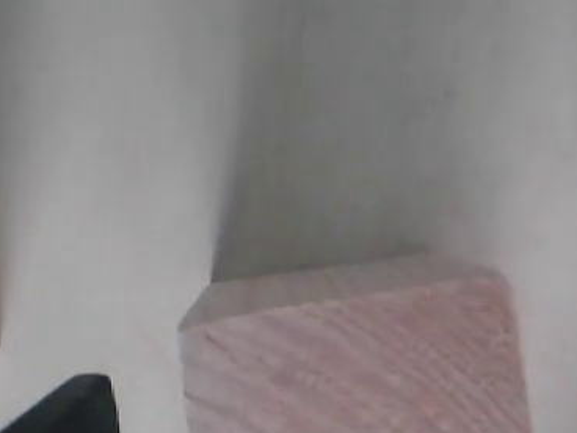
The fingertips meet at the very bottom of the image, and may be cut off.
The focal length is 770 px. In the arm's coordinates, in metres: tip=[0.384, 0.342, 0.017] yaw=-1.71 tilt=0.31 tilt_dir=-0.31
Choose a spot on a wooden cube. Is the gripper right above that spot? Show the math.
Wooden cube: at (358, 414)
Going straight down, the gripper lands at: (357, 426)
Gap right in the picture ≈ -0.001 m
Gap up in the picture ≈ 0.006 m
Picture right, in the arm's axes = (cos(yaw), sin(yaw)) = (cos(-1.71), sin(-1.71)) = (-0.139, -0.990)
Picture up, in the arm's axes = (-sin(yaw), cos(yaw)) = (0.990, -0.139)
Move = gap right × picture right + gap up × picture up = -0.001 × (-0.139, -0.990) + 0.006 × (0.990, -0.139) = (0.006, 0.000) m
Target = tip + move = (0.384, 0.342) + (0.006, 0.000) = (0.390, 0.342) m
Length of the move = √(0.006² + 0.000²) = 0.006 m
Lined up (within 0.02 m)? 0.006 < 0.02, so yes
